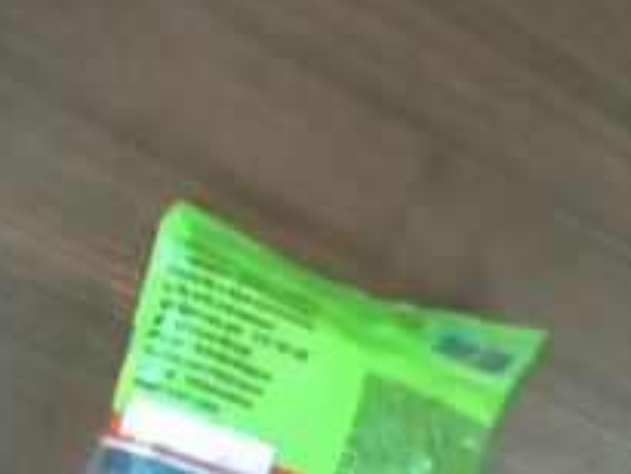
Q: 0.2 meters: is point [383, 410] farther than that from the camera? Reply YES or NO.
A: YES
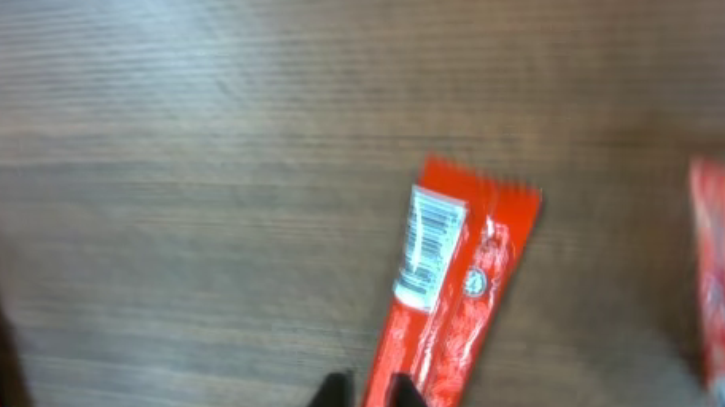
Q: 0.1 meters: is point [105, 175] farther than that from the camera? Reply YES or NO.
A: YES
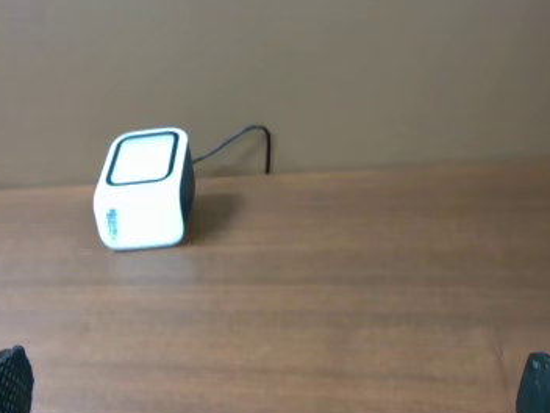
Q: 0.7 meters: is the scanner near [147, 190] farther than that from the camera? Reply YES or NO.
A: NO
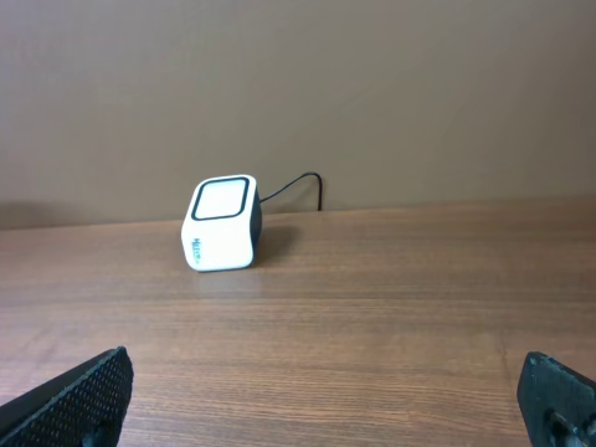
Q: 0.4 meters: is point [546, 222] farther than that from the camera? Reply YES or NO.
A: YES
